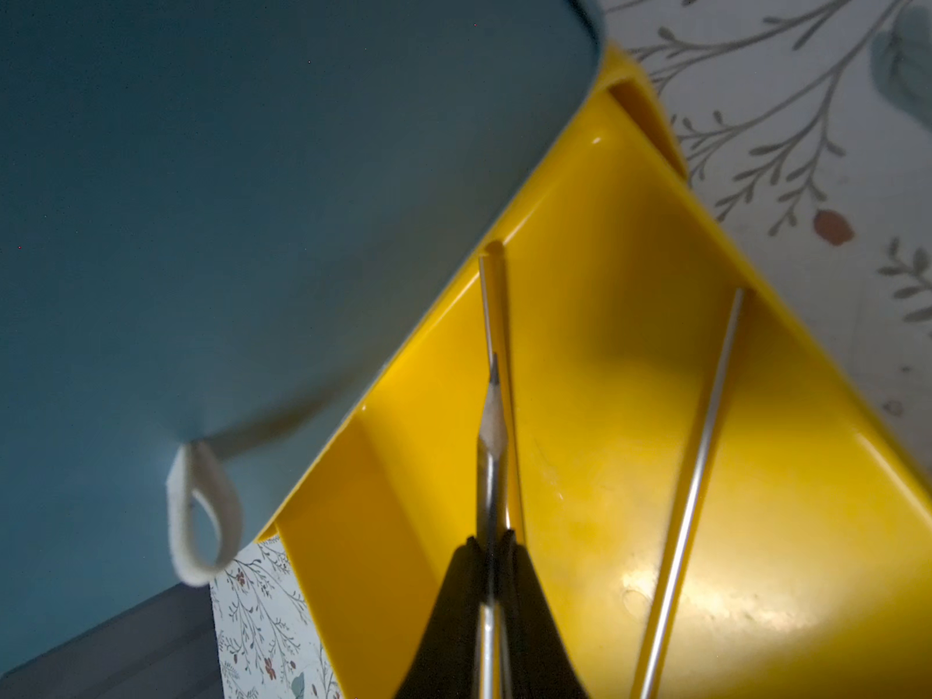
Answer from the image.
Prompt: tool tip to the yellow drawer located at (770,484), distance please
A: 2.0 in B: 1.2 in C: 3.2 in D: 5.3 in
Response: C

